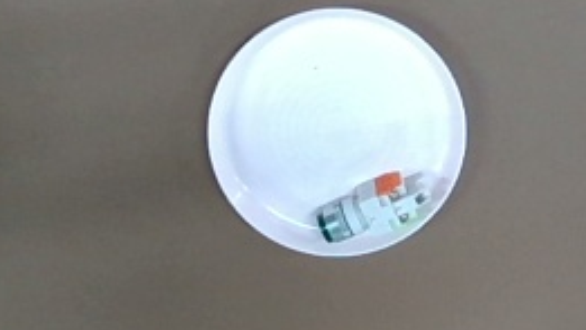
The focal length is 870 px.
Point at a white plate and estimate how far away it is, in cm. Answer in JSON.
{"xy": [333, 97], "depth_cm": 62.7}
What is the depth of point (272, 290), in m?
0.672
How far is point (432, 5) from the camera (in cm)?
61.5
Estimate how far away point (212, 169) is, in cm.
64.3
